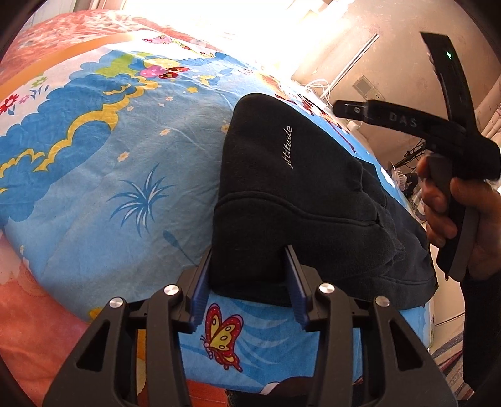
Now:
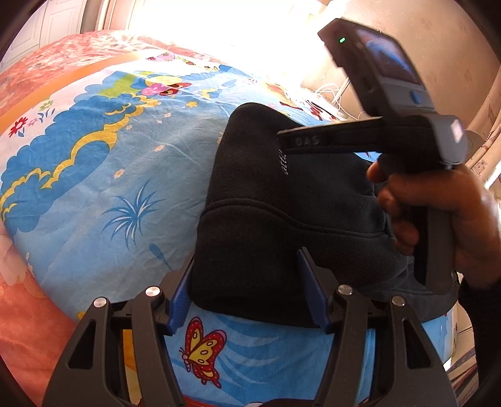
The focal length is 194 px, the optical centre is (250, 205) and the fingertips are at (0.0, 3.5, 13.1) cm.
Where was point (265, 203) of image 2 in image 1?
[278, 197]
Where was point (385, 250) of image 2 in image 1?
[378, 239]
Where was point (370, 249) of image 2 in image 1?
[365, 237]
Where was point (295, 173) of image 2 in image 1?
[298, 166]
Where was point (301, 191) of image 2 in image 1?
[305, 183]
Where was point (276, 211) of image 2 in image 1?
[287, 204]
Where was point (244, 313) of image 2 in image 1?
[257, 297]
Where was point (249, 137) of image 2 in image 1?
[258, 129]
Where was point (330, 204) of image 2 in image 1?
[329, 197]
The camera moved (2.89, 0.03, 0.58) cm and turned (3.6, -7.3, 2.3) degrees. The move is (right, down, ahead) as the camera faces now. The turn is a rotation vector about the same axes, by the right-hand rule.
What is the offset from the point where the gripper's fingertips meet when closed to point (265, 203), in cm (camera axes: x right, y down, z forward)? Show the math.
Same point in image 1: (278, 197)
Lens distortion: small
Corrected for the turn = (278, 197) rotated by (-3.6, 7.3, -2.3) degrees = (304, 208)
Disparity in x = 304 - 265 = 39 px
Pixels from centre = 304 - 250 = 54 px
Depth = (focal length * move right - pixels from centre * move ahead) / disparity = (194 * 2.89 - 54 * 0.58) / 39 = (560.66 - 31.32) / 39 = 529.34 / 39 = 13.6 cm
Right of the camera = (x - centre x) * depth / focal length = (265 - 250) * 13.6 / 194 = 1.1 cm
Down from the camera = (y - centre y) * depth / focal length = (203 - 205) * 13.6 / 194 = -0.1 cm
Offset = (right, down, depth) - fingertips = (1.1, -0.1, 13.6) - (0.0, 3.5, 13.1) = (1.1, -3.6, 0.5) cm
Between the fingers? no
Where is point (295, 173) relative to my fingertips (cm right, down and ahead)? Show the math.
Same point in image 1: (298, 166)
Lens distortion: small
Corrected for the turn = (298, 166) rotated by (-3.6, 7.3, -2.3) degrees = (323, 175)
Disparity in x = 323 - 295 = 28 px
Pixels from centre = 323 - 250 = 73 px
Depth = (focal length * move right - pixels from centre * move ahead) / disparity = (194 * 2.89 - 73 * 0.58) / 28 = (560.66 - 42.34) / 28 = 518.32 / 28 = 18.5 cm
Right of the camera ~ 4.4 cm
Down from the camera ~ -3.2 cm
Offset = (right, down, depth) - fingertips = (4.4, -3.2, 18.5) - (0.0, 3.5, 13.1) = (4.4, -6.7, 5.4) cm
Between the fingers? no
